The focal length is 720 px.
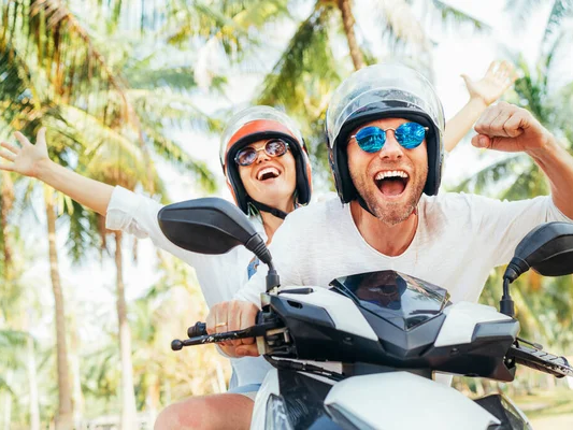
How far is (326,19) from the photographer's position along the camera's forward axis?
15.5 m

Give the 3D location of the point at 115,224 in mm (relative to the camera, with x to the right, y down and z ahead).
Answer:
(-785, 42, 3329)

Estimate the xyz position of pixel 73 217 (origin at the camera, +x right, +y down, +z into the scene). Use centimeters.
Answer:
(-565, 7, 1926)

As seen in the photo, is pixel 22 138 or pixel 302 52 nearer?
pixel 22 138

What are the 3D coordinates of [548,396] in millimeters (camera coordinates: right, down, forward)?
(14668, 10129, 40224)

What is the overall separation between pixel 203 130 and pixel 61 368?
7.35 meters

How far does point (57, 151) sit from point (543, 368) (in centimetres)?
1688

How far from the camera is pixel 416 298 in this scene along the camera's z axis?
1692 mm

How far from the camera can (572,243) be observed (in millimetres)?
1918

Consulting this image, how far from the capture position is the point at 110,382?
5348cm

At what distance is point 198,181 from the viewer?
20.1m

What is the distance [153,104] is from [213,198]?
18.5 metres

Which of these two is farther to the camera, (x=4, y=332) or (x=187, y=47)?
(x=4, y=332)

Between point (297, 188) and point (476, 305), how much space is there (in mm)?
2116

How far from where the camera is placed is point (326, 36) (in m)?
15.9

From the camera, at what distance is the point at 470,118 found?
13.5ft

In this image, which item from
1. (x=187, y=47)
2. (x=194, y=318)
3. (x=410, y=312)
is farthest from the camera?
(x=194, y=318)

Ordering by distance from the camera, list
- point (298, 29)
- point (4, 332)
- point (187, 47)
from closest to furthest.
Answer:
1. point (298, 29)
2. point (187, 47)
3. point (4, 332)

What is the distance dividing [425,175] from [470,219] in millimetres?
263

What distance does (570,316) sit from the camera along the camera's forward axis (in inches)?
1775

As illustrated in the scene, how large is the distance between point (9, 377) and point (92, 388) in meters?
6.87

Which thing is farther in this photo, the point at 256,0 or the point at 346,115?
the point at 256,0

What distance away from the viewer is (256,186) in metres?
3.61
